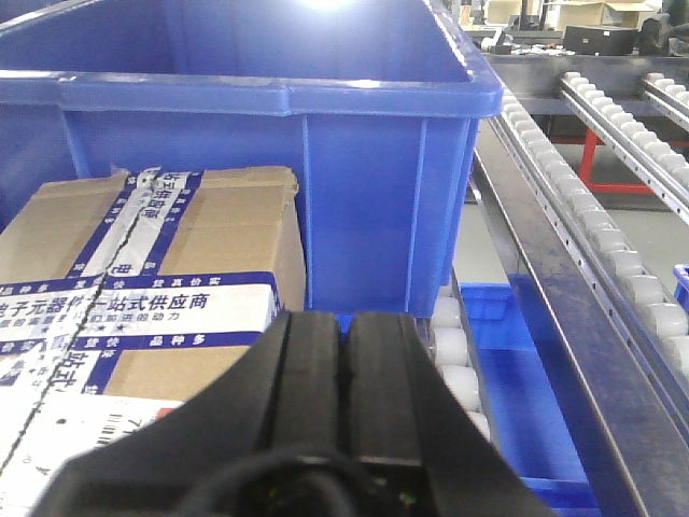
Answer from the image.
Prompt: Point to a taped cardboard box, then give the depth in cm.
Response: (x=160, y=268), 26.8 cm

